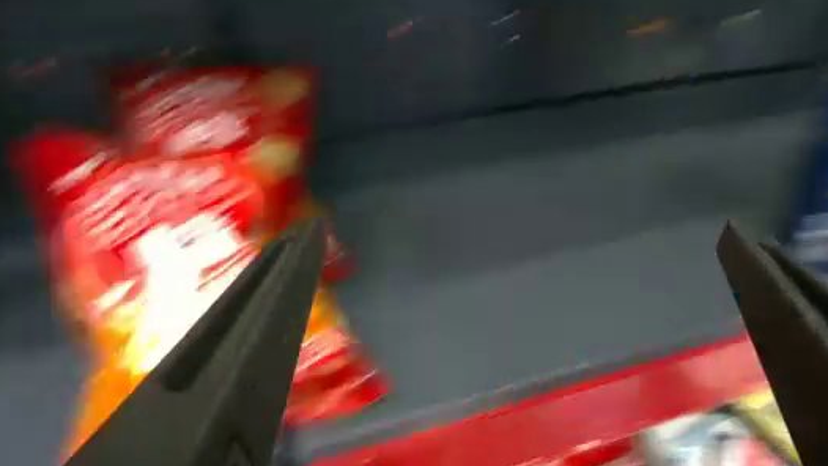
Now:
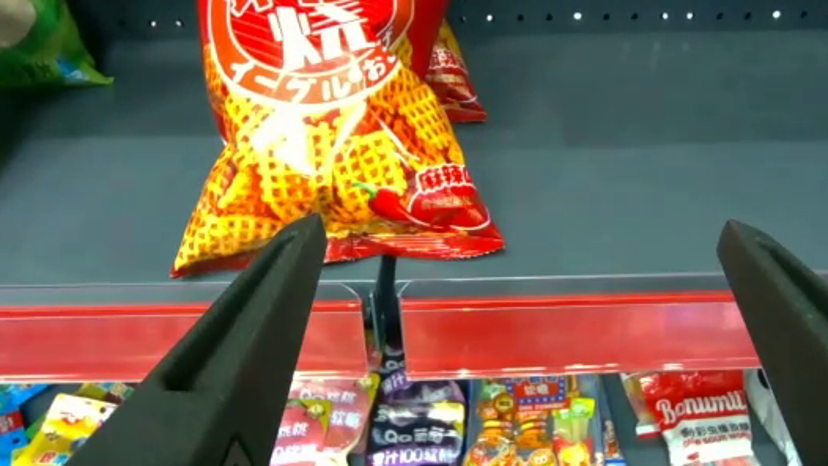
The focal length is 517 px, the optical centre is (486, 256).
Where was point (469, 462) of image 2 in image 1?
out of view
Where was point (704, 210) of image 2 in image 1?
[552, 314]
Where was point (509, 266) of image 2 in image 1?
[400, 406]
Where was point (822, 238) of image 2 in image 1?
[644, 317]
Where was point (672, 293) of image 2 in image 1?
[537, 397]
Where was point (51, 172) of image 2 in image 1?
out of view
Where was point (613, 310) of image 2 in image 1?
[493, 424]
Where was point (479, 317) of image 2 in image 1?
[382, 460]
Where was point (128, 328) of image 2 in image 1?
out of view
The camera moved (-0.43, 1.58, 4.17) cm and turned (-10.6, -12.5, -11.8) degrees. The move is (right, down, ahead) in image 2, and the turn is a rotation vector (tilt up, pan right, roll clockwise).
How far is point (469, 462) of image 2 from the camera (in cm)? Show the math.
Same point in image 1: out of view, so can't triangulate
Estimated depth: about 43.8 cm
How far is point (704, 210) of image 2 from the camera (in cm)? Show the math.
Same point in image 1: (552, 314)
Lens distortion: small
With the camera's turn undone = (552, 314) rotated by (10.6, 12.5, 11.8) degrees = (666, 244)
Shift in x = 666 - 704 = -38 px
Pixels from centre = 666 - 486 = 180 px
Depth = (focal length * move right - pixels from centre * move ahead) / shift = (517 * (-0.43) - 180 * 4.17) / (-38) = (-222.31 - 750.6) / (-38) = -972.91 / (-38) = 25.6 cm
